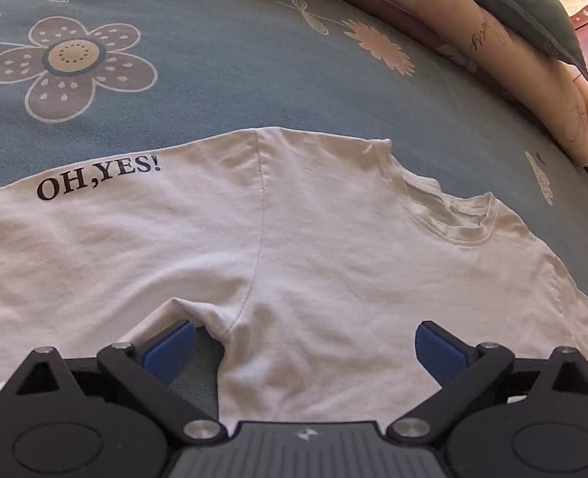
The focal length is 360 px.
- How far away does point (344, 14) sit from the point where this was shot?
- 55.7 cm
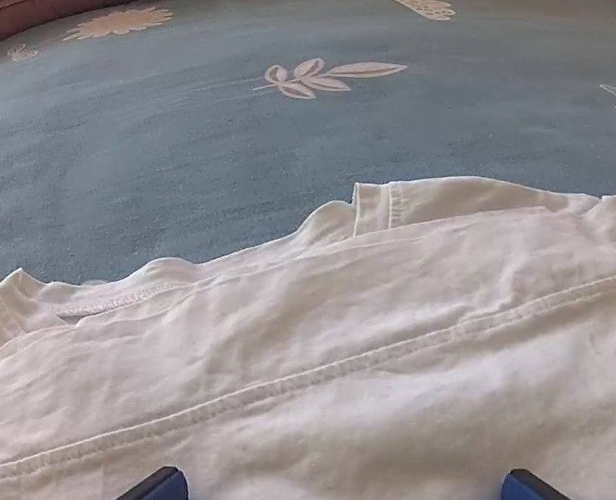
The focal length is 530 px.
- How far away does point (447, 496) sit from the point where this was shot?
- 13.4 cm
